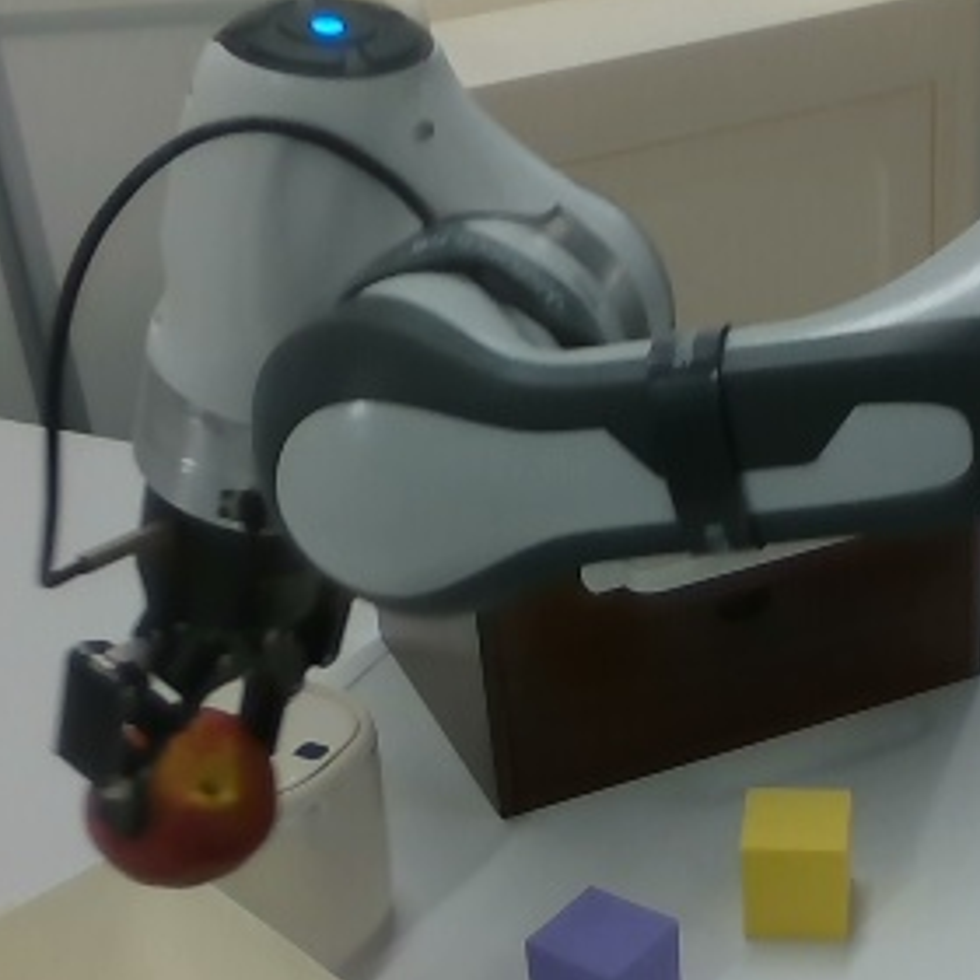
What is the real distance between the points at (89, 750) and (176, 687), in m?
0.042
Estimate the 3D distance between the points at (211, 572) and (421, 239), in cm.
16.9
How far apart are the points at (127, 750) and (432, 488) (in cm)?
27.9
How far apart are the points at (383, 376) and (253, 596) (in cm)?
20.4
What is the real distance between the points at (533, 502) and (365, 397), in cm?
5.8
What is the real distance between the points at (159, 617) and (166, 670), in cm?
2.3
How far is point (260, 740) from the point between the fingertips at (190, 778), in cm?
3.8
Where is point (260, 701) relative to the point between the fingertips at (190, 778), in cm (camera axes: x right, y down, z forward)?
2.9, -3.3, 1.0
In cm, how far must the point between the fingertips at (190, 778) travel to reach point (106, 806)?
5.4
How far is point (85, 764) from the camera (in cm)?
84.1
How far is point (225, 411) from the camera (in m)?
0.748
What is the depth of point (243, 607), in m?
0.810
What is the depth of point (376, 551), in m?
0.642
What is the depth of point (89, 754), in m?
0.842
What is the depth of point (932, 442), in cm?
59.4
